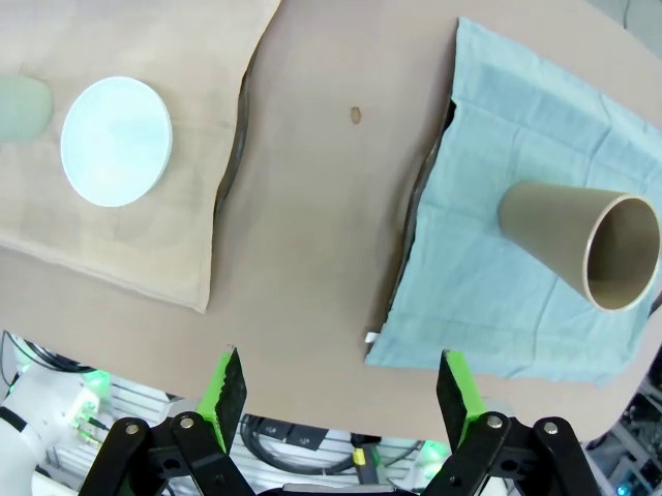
[request] the depth at point 34,224? Measure in m. Digits only.
[reply] 0.329
[request] Distance from camera: which is greater, point 67,470 or point 238,260?
[reply] point 67,470
[request] What's the distance to point 87,462 from the camera position? Measure in m. Digits only.
[reply] 0.619
[request] How far off is point 393,309 from whoever took this picture? Measure in m. Digits only.
[reply] 0.361
[request] Quick check: how far is point 628,152 from point 50,100? Measure in m. Digits only.
[reply] 0.650
[request] Need depth of point 628,152 from the camera. Measure in m. Digits only.
[reply] 0.327
[request] What's the distance to point 50,100 from the camera position? Measure in m. Digits only.
[reply] 0.298
